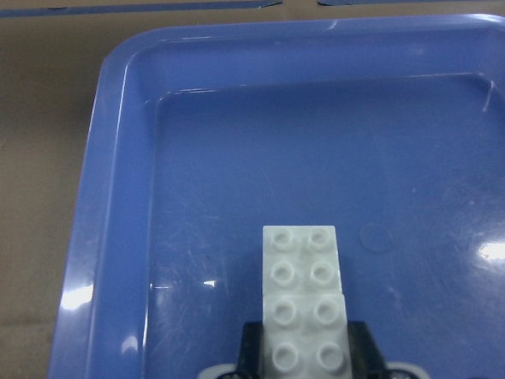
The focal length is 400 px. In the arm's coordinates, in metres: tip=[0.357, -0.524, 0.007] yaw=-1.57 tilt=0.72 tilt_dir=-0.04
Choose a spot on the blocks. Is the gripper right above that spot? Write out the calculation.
Blocks: at (303, 297)
Spot straight below the gripper: (305, 349)
Offset right in the image ≈ -0.002 m
Offset up in the image ≈ 0.015 m
Image right, in the arm's axes = (cos(yaw), sin(yaw)) = (cos(-1.57), sin(-1.57)) = (0.001, -1.000)
Image up, in the arm's axes = (-sin(yaw), cos(yaw)) = (1.000, 0.001)
Move = offset right × image right + offset up × image up = -0.002 × (0.001, -1.000) + 0.015 × (1.000, 0.001) = (0.015, 0.002) m
Target = tip + move = (0.357, -0.524) + (0.015, 0.002) = (0.372, -0.522) m
Distance to move = √(0.015² + 0.002²) = 0.015 m
Lined up (within 0.02 m)? 0.015 < 0.02, so yes
